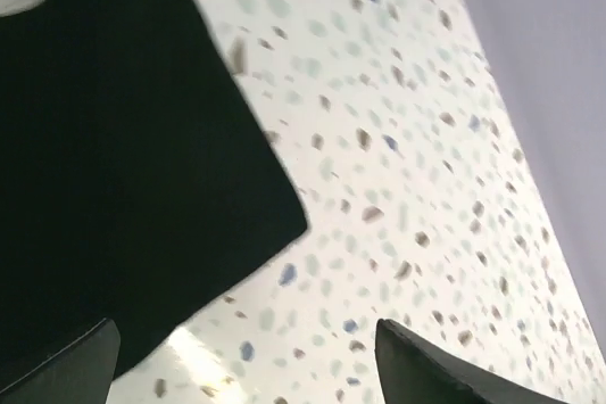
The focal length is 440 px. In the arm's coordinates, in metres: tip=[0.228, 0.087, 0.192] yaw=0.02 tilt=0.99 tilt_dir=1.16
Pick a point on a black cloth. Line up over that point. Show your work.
Black cloth: pixel (91, 174)
Spot straight below the gripper: (119, 295)
Gap right in the image ≈ -0.017 m
Gap up in the image ≈ 0.075 m
Image right, in the arm's axes = (cos(yaw), sin(yaw)) = (cos(0.02), sin(0.02)) = (1.000, 0.020)
Image up, in the arm's axes = (-sin(yaw), cos(yaw)) = (-0.020, 1.000)
Move = gap right × image right + gap up × image up = -0.017 × (1.000, 0.020) + 0.075 × (-0.020, 1.000) = (-0.019, 0.075) m
Target = tip + move = (0.228, 0.087) + (-0.019, 0.075) = (0.209, 0.162) m
Length of the move = √((-0.019)² + 0.075²) = 0.077 m
Lined up before the move (within 0.02 m)? 0.077 ≥ 0.02, so no
